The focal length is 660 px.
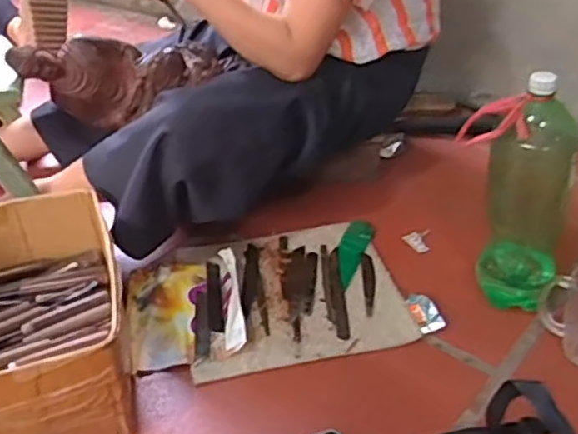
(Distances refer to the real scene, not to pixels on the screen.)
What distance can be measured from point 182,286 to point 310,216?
28.1 cm

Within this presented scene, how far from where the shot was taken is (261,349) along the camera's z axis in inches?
35.38

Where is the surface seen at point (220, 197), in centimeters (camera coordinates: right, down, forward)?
(-9.9, -2.8, 95.5)

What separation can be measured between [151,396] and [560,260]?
75.4 cm

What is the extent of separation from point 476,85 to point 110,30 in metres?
1.173

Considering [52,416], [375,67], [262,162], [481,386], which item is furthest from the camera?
[375,67]

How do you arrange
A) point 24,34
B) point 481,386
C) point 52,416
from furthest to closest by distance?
point 24,34, point 481,386, point 52,416

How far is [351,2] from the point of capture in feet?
3.061

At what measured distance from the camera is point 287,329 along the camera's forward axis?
3.054 feet

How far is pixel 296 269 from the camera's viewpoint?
103.4 cm

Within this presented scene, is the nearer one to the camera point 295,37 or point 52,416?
point 52,416

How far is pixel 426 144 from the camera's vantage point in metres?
1.358

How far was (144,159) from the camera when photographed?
88.4 cm

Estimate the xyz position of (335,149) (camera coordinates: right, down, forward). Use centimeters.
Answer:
(7.9, -11.6, 114.2)

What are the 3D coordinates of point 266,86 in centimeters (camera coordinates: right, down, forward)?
(-3.2, -19.1, 96.5)

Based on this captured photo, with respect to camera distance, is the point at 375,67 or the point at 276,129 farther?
the point at 375,67

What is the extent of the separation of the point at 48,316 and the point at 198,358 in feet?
0.680

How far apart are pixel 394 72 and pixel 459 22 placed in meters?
0.416

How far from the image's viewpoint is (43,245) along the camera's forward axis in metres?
0.985

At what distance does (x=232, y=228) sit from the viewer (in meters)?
1.143

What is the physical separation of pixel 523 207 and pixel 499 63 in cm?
48.2

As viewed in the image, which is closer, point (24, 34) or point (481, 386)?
point (481, 386)

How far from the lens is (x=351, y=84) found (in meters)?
1.069
